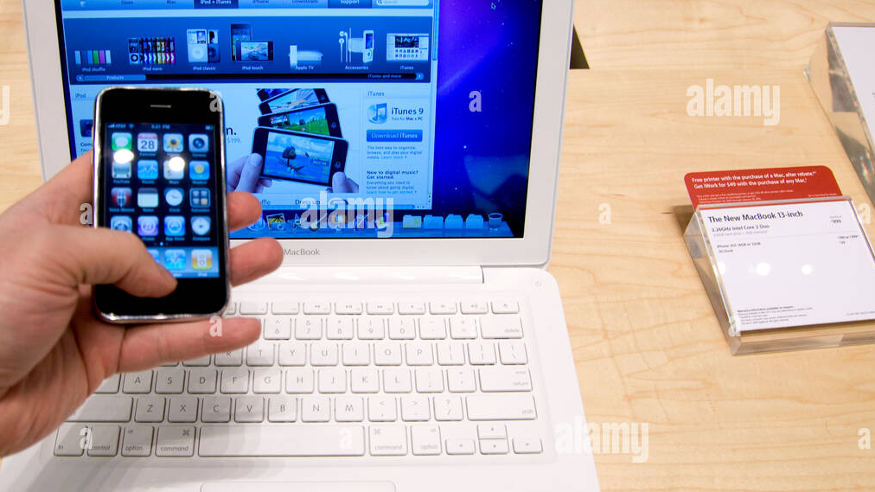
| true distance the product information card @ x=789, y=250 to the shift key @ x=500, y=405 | 21.2 cm. |
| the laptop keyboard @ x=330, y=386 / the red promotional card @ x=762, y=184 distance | 31.0 cm. |
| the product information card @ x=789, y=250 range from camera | 60.8 cm. |
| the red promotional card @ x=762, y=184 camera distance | 63.5 cm. |
